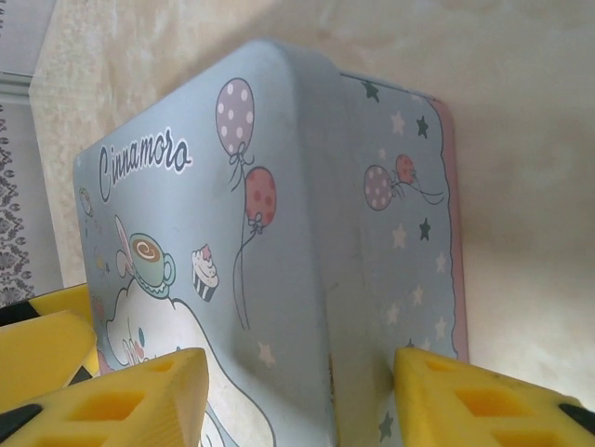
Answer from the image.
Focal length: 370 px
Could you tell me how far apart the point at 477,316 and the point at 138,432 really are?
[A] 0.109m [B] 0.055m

[A]

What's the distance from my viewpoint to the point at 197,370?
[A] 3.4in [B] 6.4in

[A]

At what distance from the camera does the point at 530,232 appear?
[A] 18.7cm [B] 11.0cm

[B]

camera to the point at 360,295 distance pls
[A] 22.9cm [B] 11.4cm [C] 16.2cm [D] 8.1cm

[D]

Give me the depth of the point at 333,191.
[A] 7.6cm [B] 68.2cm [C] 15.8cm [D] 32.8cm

[A]

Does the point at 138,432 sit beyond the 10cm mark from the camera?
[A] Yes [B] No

[B]

